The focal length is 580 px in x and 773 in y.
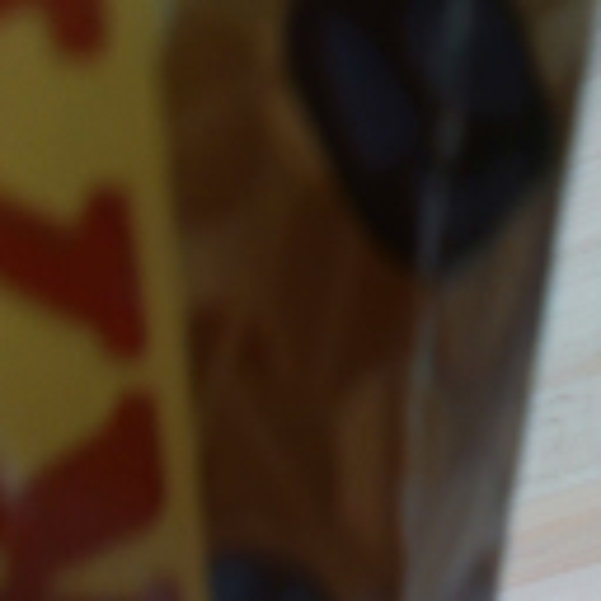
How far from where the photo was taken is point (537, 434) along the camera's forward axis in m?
0.20

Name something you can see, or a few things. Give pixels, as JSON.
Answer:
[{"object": "cereal bar", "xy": [96, 331]}]

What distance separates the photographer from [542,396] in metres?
0.19
